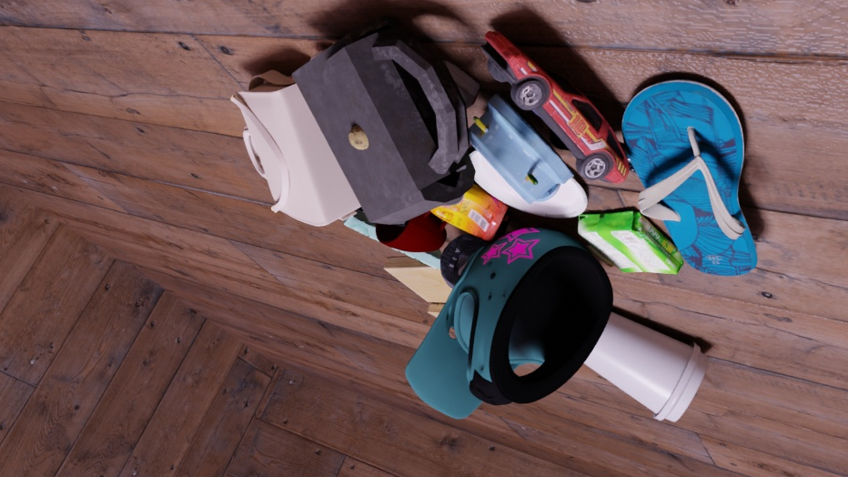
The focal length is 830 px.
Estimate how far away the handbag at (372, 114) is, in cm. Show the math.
Endpoints: (351, 36), (439, 206)
Actual size ≈ 19.2 cm
Apparent size = √((439 - 351)² + (206 - 36)²) = 191 px
Depth = focal length × actual size / apparent size = 830 × 19.2 / 191 = 83.4 cm
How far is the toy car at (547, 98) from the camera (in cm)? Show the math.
Endpoints: (487, 31), (624, 180)
Actual size ≈ 19.2 cm
Apparent size = √((624 - 487)² + (180 - 31)²) = 202 px
Depth = focal length × actual size / apparent size = 830 × 19.2 / 202 = 78.9 cm
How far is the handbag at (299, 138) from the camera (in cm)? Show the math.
Endpoints: (256, 75), (333, 223)
Actual size ≈ 21.3 cm
Apparent size = √((333 - 256)² + (223 - 75)²) = 167 px
Depth = focal length × actual size / apparent size = 830 × 21.3 / 167 = 105.9 cm
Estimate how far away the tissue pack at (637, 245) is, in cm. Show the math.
Endpoints: (596, 212), (670, 274)
Actual size ≈ 11.9 cm
Apparent size = √((670 - 596)² + (274 - 212)²) = 97 px
Depth = focal length × actual size / apparent size = 830 × 11.9 / 97 = 101.8 cm
